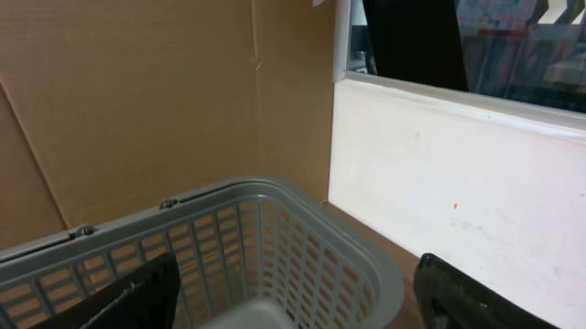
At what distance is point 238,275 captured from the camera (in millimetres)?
508

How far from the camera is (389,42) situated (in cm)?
63.9

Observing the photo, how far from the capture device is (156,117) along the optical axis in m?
0.501

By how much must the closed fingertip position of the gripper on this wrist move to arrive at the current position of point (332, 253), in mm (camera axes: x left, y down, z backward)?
(-47, 75, -268)

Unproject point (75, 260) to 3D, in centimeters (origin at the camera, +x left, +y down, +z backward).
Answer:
(26.0, 11.3, -34.8)

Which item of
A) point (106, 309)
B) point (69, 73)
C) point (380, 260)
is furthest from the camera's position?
point (69, 73)

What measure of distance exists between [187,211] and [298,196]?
0.517 feet

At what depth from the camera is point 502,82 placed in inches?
19.83

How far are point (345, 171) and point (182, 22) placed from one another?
51.9cm

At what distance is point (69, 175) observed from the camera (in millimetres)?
451

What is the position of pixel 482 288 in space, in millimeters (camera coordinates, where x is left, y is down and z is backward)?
(-44, 29, -70)

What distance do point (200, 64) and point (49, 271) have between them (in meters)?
0.366

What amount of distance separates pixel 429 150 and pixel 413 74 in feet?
0.534

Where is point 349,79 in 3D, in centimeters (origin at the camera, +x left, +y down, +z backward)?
(-13.3, -21.1, -72.9)

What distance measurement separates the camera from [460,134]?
546 millimetres

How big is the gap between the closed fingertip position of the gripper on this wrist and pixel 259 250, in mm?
424

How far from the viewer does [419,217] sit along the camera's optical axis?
0.662m

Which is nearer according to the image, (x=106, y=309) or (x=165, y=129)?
(x=106, y=309)

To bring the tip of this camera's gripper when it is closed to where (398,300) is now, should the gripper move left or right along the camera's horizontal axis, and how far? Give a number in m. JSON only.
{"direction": "right", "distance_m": 0.095}

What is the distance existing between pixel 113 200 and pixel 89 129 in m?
0.129

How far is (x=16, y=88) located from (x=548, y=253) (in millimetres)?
826

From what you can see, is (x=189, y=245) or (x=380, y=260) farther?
(x=189, y=245)

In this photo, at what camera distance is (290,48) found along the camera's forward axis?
0.623 metres

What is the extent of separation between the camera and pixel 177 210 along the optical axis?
40.6 cm

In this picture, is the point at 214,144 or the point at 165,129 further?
the point at 214,144

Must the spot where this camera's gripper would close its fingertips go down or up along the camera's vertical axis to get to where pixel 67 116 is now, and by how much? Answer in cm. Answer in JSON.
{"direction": "up", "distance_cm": 10.3}

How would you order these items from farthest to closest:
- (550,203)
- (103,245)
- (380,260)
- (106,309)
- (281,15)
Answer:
(281,15) → (550,203) → (103,245) → (380,260) → (106,309)
